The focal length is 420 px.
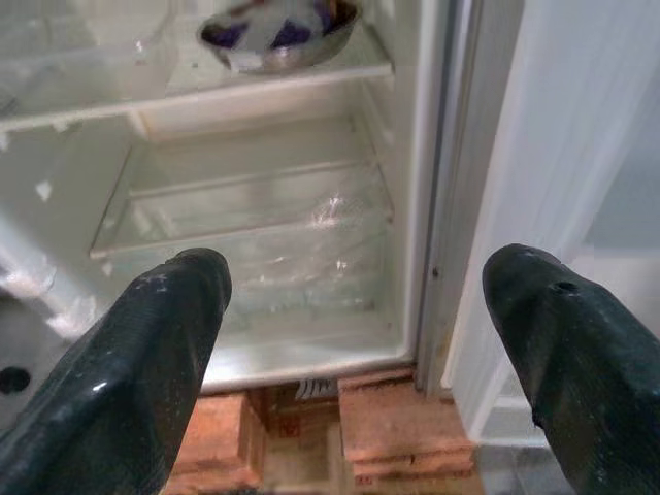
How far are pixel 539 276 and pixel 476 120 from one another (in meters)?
0.23

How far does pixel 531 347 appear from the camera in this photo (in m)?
0.08

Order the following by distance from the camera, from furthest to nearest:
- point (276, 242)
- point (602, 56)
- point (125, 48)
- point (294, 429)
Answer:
point (294, 429), point (276, 242), point (125, 48), point (602, 56)

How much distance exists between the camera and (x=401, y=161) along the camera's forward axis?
1.396ft

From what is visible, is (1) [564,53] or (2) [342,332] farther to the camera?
(2) [342,332]

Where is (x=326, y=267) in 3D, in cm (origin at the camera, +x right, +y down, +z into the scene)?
(-0.6, 2.8, 60.0)

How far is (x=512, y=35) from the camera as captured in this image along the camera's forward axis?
235 mm

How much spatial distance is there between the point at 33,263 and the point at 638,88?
0.51 metres

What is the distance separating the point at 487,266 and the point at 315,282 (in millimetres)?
530

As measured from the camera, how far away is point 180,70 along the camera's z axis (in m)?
0.41

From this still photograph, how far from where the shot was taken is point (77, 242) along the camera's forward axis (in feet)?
1.65

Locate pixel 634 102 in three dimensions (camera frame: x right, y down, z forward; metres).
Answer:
(0.129, -0.062, 0.176)

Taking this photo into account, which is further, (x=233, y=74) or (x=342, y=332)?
(x=342, y=332)

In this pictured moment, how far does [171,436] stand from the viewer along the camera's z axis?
0.232ft

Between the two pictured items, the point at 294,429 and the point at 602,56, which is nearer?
the point at 602,56

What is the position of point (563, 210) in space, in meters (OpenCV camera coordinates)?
(0.127, -0.020, 0.227)

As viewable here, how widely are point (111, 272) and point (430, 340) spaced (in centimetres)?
42.0

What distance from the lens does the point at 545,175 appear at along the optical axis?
9.26 inches

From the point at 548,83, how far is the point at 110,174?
56.7 centimetres

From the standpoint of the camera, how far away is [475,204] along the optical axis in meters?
0.33

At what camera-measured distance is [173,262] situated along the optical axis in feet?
0.28

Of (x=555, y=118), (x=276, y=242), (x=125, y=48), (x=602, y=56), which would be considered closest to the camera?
(x=602, y=56)

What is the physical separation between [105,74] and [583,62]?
396mm
